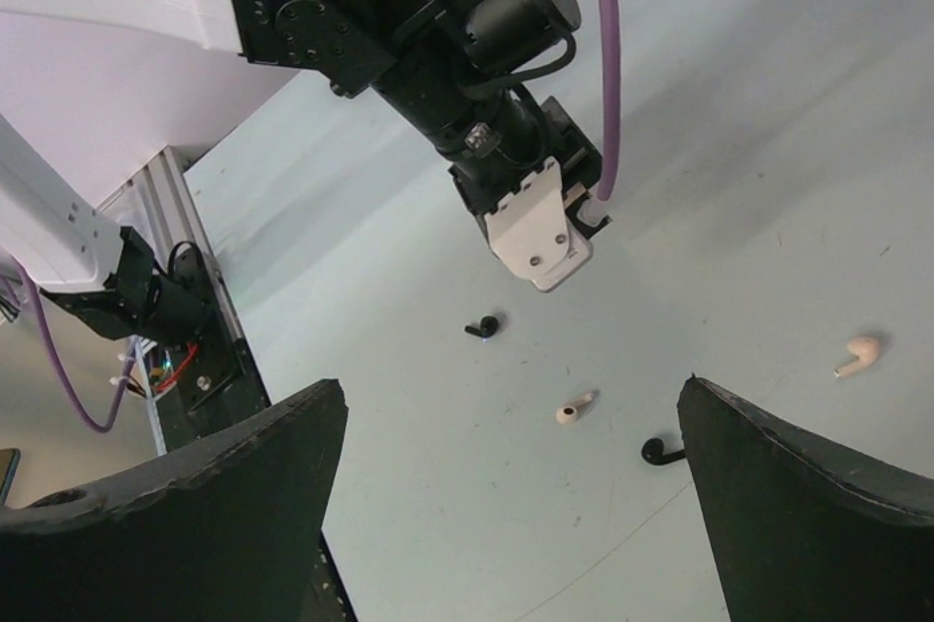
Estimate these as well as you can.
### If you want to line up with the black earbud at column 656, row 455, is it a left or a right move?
I'm going with right.

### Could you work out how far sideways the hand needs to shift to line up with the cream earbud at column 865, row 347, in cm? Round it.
My estimate is 23 centimeters to the right.

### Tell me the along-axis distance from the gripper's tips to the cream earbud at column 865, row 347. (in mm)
Roughly 142 millimeters.

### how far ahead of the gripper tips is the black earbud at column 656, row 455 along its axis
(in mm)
98 millimeters forward.

